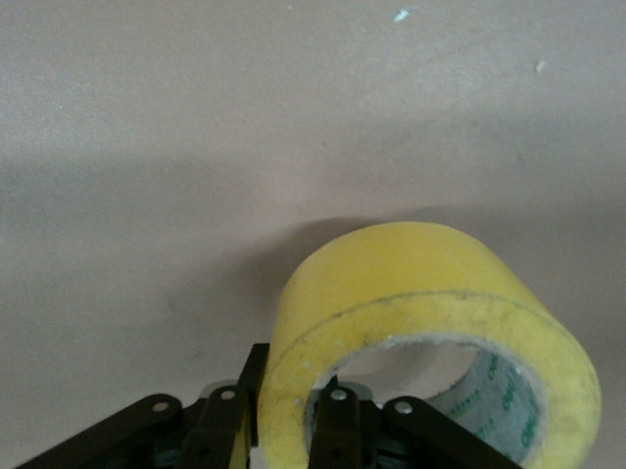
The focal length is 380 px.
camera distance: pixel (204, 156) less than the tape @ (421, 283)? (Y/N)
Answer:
N
